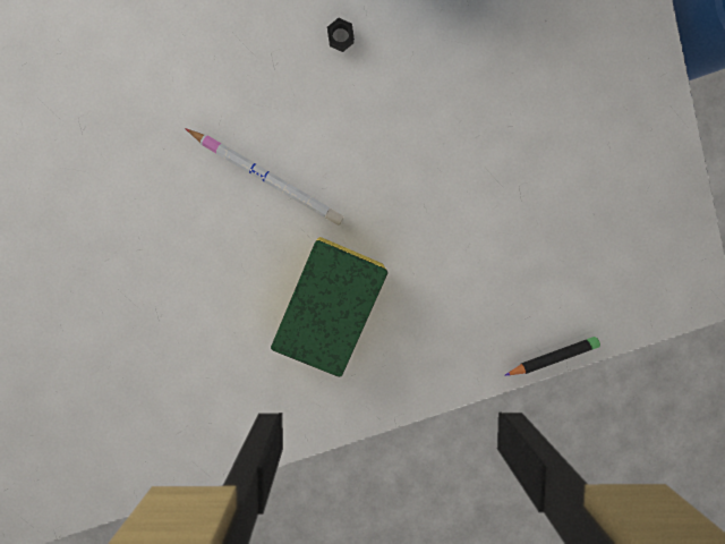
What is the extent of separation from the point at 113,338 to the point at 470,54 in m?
0.371

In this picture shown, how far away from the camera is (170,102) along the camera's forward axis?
370mm

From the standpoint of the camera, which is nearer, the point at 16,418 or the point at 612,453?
the point at 16,418

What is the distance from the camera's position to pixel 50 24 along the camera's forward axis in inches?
14.11

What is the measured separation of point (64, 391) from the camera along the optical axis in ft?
1.315

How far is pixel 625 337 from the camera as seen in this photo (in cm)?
41.4

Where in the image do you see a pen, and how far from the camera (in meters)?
(555, 356), 0.404 meters

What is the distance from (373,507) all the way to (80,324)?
110.7cm

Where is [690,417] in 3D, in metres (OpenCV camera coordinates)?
(0.890, 0.395, 1.287)

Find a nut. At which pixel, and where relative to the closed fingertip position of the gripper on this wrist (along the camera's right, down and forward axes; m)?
[342, 25], offset (-0.023, -0.233, 0.222)

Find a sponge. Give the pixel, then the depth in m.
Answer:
(330, 307), 0.360 m

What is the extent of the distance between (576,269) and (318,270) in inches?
8.63

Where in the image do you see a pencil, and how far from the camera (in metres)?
(267,177), 0.373 metres

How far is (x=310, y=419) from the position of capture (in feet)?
1.357

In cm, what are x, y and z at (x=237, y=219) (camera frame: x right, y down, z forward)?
(-10.2, -4.3, 38.6)

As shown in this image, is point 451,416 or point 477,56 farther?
point 451,416

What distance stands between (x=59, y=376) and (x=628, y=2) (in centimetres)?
55.2

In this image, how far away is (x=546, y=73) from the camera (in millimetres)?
378

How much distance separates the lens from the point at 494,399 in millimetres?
1257

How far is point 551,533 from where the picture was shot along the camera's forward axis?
132.2 centimetres

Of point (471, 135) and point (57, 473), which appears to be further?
point (57, 473)
